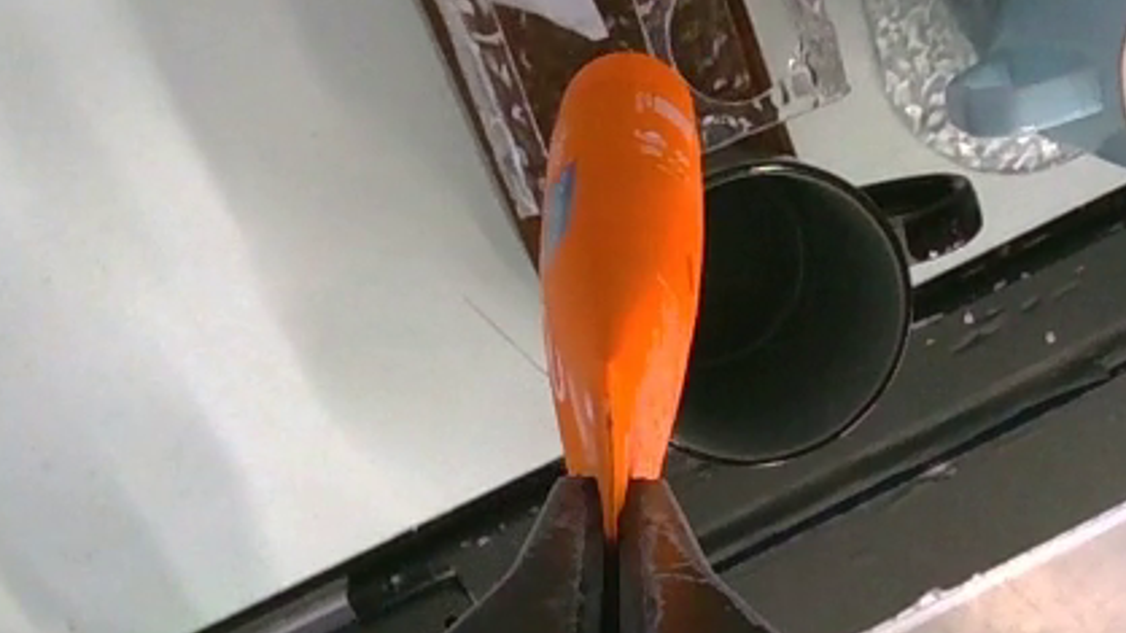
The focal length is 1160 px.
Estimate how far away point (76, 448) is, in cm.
42.0
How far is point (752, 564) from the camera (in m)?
0.478
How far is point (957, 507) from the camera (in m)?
0.490
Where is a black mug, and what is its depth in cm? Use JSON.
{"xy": [820, 241], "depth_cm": 36.8}
